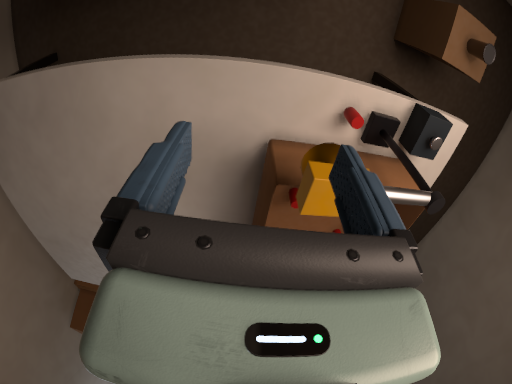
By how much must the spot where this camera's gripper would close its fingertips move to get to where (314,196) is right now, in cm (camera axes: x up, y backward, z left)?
(-3.5, -25.5, -9.6)

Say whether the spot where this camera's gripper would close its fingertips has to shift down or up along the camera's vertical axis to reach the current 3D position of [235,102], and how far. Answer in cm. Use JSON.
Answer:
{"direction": "up", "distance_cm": 23.2}

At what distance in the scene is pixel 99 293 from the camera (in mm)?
45

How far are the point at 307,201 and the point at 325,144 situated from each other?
127 mm

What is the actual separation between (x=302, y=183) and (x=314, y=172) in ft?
0.167

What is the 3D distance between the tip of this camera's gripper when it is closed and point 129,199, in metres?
0.093

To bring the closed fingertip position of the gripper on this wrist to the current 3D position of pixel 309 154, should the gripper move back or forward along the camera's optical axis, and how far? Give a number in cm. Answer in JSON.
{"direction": "forward", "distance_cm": 31.0}

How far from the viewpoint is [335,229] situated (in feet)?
3.563

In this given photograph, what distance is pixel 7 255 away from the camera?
1.060 m

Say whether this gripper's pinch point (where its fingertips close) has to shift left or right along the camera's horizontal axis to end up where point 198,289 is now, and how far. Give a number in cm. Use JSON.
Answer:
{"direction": "left", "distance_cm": 1.9}

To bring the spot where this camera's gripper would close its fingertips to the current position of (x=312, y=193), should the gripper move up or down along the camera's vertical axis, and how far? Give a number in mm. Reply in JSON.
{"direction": "down", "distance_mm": 29}

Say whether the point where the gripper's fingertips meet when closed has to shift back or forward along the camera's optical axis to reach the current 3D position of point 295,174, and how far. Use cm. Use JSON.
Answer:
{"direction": "forward", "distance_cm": 47.2}

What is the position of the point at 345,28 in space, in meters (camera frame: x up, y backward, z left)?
(0.928, -1.065, -0.508)

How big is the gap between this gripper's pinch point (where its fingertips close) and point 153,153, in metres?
0.072

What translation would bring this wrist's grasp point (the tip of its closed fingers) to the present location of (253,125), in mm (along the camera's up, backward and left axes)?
(177, -560, 14)

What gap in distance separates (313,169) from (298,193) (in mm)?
75

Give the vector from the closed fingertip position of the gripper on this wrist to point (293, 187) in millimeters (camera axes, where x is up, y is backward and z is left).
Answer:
(-10, -739, -135)

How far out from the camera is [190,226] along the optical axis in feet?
0.214

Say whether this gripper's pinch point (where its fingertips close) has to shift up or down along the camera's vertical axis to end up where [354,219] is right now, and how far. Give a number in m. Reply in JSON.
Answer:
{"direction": "down", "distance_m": 0.041}

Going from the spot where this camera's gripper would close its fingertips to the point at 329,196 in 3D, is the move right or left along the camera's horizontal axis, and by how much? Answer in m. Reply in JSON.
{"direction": "right", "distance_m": 0.124}
